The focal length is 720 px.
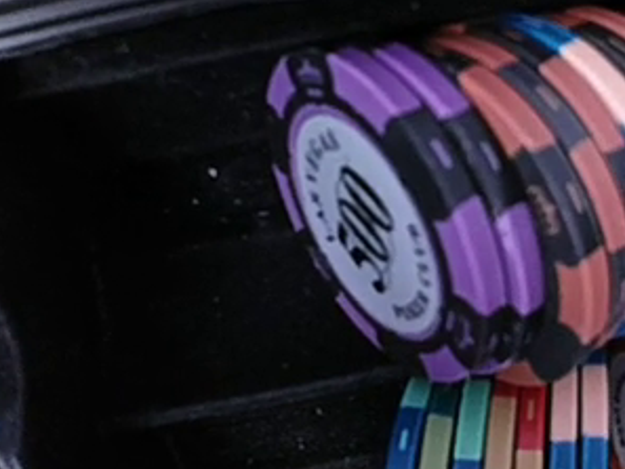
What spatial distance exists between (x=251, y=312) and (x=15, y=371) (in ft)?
0.10

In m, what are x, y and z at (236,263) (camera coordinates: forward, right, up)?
(0.095, -0.010, -0.004)

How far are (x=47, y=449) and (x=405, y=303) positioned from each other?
43 mm

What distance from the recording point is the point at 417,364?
80mm

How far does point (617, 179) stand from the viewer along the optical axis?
0.06 m

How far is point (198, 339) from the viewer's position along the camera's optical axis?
3.62 inches

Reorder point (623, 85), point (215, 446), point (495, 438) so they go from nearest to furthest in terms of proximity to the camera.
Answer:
point (623, 85)
point (495, 438)
point (215, 446)

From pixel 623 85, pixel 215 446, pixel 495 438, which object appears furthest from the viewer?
pixel 215 446

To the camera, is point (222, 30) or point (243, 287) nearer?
point (222, 30)

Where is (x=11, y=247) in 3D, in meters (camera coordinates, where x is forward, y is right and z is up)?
(0.073, -0.033, -0.002)

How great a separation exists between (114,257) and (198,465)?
0.04 m

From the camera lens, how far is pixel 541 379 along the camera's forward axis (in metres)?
0.07

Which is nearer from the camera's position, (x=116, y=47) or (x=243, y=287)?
(x=116, y=47)

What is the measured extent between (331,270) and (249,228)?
0.045 ft

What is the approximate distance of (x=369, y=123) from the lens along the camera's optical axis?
0.211 feet

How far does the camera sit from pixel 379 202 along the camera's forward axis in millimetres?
70

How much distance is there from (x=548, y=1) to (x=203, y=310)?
5.7 cm

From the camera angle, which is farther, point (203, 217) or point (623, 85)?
point (203, 217)

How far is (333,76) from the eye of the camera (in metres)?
0.07

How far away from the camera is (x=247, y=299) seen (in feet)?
0.31

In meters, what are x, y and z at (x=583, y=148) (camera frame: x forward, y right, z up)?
(0.059, 0.024, 0.007)

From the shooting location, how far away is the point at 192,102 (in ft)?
0.28
